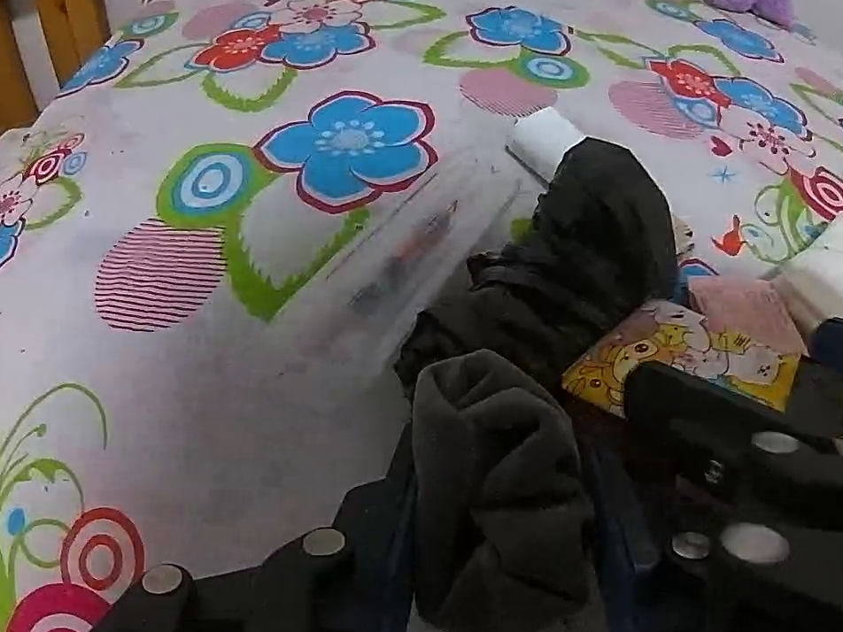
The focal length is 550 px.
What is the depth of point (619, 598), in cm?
7.1
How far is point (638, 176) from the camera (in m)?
0.16
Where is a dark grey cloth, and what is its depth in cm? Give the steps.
Position in the image: (503, 502)
Edge pixels: (417, 498), (587, 494)
Size in pixels = √((587 - 417)² + (498 - 494)²) = 170 px
Physical size ≈ 3.1 cm
Depth = focal length · physical size / size in pixels = 550 · 3.1 / 170 = 10.0 cm
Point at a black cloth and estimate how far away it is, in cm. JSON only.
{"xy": [596, 250], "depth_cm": 16.3}
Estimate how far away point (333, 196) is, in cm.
21.0
